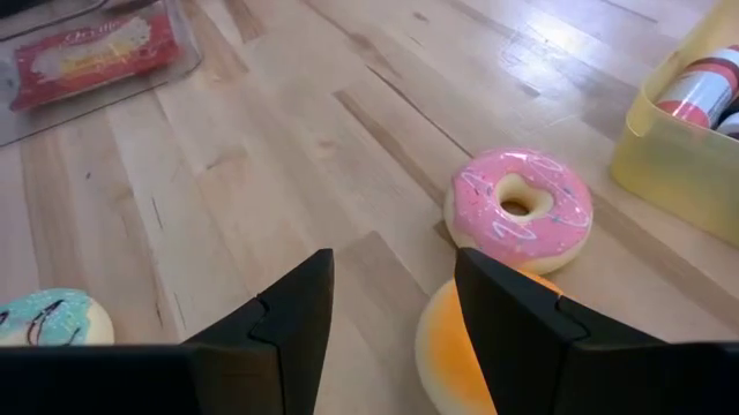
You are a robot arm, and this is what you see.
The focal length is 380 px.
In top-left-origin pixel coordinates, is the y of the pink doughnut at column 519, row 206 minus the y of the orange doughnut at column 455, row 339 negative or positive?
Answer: negative
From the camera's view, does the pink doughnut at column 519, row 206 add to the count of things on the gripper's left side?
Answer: no
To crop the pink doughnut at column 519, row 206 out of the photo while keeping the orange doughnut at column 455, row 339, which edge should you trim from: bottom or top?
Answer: top
